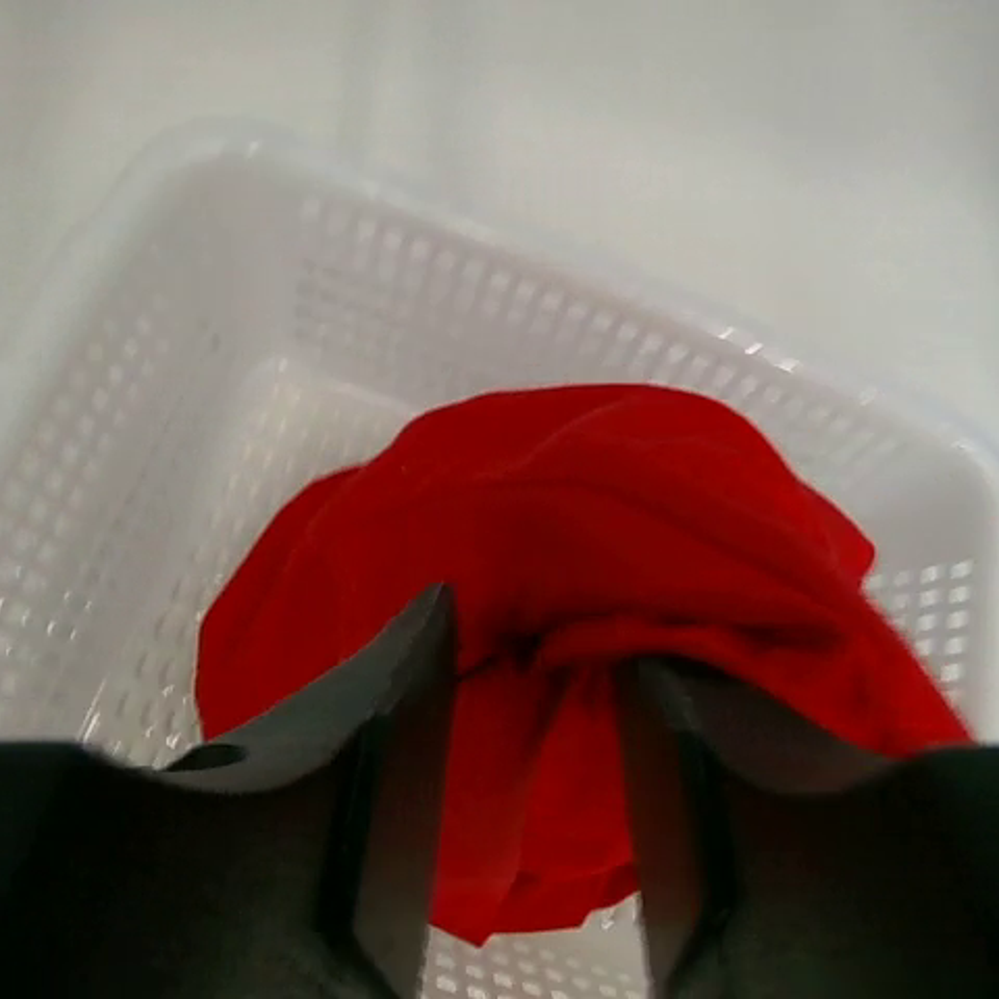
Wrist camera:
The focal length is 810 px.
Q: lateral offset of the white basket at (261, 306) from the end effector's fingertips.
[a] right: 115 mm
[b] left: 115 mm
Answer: [b] left: 115 mm
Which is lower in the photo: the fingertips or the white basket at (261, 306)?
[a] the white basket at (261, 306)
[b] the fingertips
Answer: [b] the fingertips
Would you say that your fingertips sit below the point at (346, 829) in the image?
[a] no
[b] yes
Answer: [a] no
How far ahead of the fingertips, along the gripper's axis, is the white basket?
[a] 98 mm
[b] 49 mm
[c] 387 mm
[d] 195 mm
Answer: [d] 195 mm
